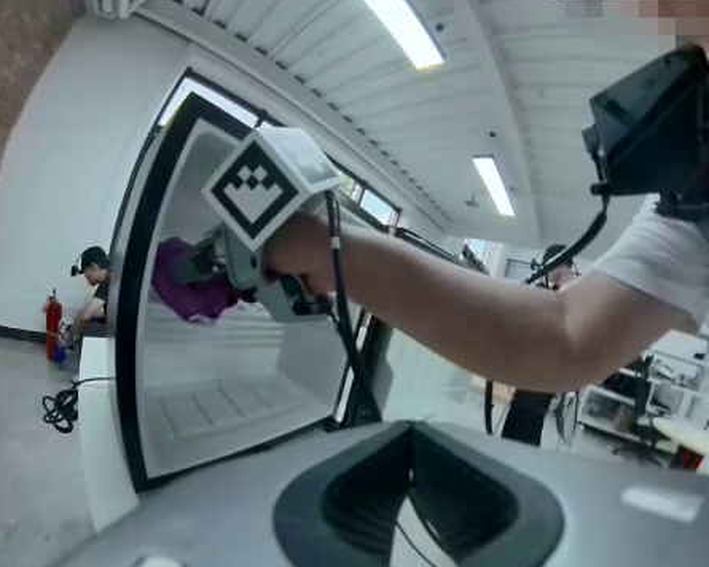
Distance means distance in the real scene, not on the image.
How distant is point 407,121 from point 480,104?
801 millimetres

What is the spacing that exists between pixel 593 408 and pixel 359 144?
453.5 centimetres

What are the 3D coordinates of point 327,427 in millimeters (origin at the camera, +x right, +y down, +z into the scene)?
(-66, 297, 457)

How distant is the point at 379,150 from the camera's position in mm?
2935

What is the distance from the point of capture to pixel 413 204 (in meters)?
3.769

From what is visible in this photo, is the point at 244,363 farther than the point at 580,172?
No

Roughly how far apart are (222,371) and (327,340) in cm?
23.7

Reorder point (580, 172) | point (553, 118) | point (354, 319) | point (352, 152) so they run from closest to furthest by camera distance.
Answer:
point (354, 319) → point (553, 118) → point (580, 172) → point (352, 152)

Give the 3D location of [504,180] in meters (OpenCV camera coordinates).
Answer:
(1.389, -1.034, 1.966)

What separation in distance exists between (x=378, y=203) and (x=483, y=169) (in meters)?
1.928

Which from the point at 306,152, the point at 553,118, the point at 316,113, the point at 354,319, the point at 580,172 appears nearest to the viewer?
the point at 306,152

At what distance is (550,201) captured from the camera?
2.309 meters

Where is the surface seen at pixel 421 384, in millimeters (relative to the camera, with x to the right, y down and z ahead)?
(159, 249, 541)

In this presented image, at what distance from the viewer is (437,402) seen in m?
0.566

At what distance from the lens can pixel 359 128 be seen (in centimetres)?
260.1

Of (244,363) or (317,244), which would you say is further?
(244,363)

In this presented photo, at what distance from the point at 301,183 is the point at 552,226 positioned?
4.011 meters

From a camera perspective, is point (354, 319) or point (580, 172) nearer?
point (354, 319)

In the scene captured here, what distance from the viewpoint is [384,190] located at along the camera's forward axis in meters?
3.498

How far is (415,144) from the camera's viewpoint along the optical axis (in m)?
2.523

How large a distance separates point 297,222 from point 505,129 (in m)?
2.164

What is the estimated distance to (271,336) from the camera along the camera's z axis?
567 millimetres

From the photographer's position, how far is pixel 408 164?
9.955ft
